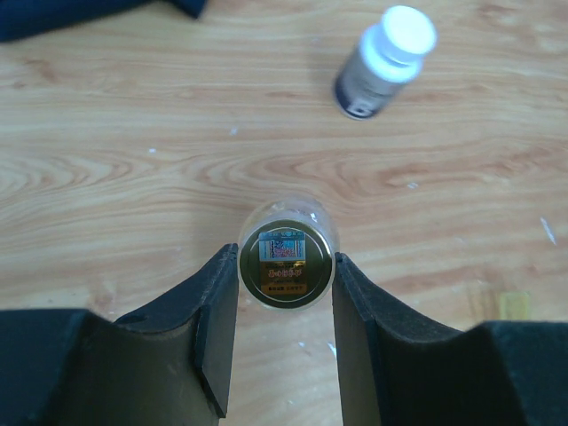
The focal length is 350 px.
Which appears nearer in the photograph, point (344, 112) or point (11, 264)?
point (11, 264)

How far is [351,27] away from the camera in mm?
337

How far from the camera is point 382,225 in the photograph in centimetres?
29.6

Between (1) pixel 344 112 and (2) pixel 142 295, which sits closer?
(2) pixel 142 295

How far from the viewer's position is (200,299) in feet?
0.30

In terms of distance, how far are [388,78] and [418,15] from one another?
0.148 ft

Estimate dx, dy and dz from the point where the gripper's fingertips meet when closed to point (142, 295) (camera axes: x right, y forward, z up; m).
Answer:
(-0.100, 0.088, -0.036)

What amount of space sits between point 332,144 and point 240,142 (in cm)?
8.0

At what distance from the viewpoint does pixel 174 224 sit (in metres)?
0.25

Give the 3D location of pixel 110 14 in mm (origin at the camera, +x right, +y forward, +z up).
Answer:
(-145, 277, 163)

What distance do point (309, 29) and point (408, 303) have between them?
0.26 m

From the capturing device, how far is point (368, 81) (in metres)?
0.26

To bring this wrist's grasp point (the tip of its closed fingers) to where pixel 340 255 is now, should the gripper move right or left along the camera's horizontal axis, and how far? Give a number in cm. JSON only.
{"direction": "right", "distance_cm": 2.1}

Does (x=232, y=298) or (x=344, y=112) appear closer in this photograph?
(x=232, y=298)

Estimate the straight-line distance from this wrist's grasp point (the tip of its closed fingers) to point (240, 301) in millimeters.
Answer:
117

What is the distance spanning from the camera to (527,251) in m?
0.33

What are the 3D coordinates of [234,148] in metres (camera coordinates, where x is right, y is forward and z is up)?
(-0.044, 0.278, 0.054)

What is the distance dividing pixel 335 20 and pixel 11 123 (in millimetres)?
286

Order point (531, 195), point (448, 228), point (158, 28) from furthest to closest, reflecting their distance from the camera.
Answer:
point (531, 195) → point (448, 228) → point (158, 28)

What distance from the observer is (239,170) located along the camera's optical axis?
0.902ft

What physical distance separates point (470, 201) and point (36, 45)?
1.261 feet

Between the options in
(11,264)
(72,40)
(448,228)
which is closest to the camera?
(11,264)

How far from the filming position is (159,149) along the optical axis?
26.3cm

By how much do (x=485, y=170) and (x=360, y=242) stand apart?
15.8 cm

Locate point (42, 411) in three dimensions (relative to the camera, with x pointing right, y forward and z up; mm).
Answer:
(-26, 36, -20)

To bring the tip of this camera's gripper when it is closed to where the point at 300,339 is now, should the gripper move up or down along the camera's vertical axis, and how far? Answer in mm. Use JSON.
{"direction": "down", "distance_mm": 73}

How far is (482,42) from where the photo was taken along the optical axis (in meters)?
0.38
